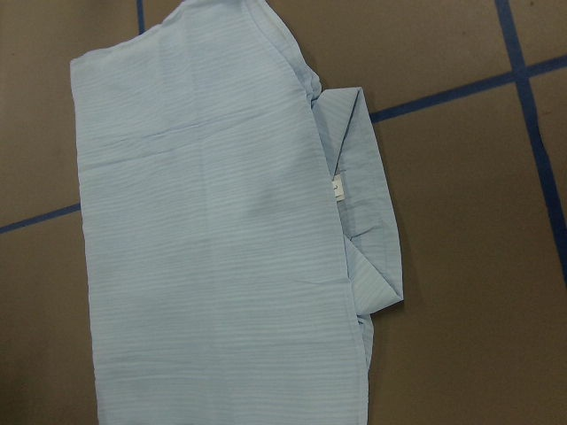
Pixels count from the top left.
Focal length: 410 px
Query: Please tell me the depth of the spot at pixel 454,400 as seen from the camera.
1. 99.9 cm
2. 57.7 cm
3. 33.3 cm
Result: 3.
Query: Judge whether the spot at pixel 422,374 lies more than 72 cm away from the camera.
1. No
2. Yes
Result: 1.
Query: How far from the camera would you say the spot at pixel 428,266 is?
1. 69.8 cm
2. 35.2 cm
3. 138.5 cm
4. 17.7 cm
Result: 2.
